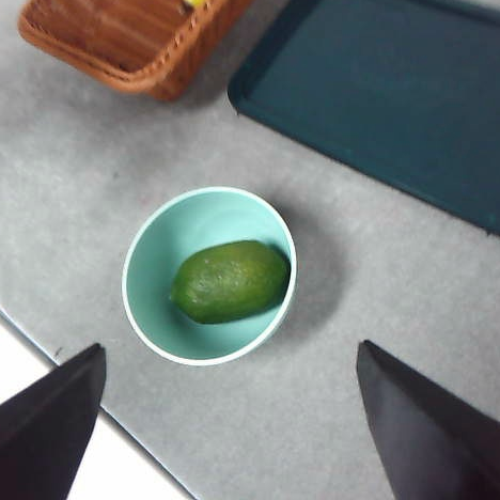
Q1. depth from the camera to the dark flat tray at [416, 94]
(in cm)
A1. 36.5

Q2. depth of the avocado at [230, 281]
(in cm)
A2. 30.9

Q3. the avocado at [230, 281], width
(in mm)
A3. 54

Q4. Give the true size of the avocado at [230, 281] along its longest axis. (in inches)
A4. 3.3

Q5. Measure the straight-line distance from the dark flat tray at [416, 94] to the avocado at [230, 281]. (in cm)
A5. 20.4

